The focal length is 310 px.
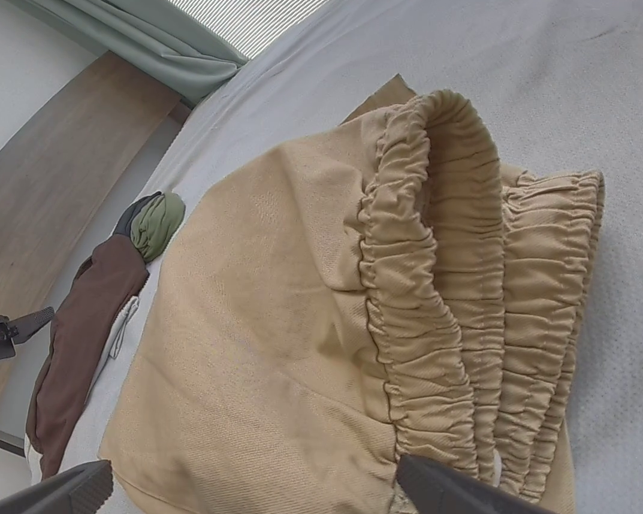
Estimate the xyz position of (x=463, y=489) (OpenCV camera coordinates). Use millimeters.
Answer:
(38, 54, 62)

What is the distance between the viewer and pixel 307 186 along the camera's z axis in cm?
14.1

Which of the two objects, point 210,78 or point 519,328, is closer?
point 519,328

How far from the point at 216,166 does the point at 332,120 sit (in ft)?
0.78

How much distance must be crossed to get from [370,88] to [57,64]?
4.494 ft

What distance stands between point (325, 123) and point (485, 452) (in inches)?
10.41

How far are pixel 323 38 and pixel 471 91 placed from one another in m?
0.44

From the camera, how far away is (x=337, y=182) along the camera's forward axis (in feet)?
0.43

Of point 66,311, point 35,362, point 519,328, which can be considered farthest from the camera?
point 35,362

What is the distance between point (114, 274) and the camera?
413 mm

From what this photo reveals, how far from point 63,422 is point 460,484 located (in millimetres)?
467

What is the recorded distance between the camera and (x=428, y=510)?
0.07m

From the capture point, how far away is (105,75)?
3.243ft

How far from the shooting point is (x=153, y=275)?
1.263 feet

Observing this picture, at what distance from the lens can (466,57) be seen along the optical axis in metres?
0.20

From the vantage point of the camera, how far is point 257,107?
482 millimetres

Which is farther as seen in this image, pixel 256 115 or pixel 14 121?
pixel 14 121

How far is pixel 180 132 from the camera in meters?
1.10

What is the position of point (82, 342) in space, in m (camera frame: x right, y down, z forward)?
(-0.327, 0.111, 0.336)

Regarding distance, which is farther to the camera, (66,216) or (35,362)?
(66,216)

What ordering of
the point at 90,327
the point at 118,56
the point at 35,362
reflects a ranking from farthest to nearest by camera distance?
the point at 118,56
the point at 35,362
the point at 90,327

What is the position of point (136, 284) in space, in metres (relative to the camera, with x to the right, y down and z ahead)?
(-0.254, 0.032, 0.379)

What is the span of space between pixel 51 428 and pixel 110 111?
3.750 ft
